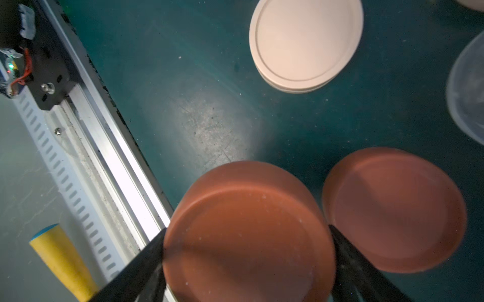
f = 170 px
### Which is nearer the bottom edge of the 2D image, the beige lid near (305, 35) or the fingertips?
the fingertips

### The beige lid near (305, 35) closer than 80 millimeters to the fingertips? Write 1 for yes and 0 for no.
0

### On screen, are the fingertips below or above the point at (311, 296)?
above

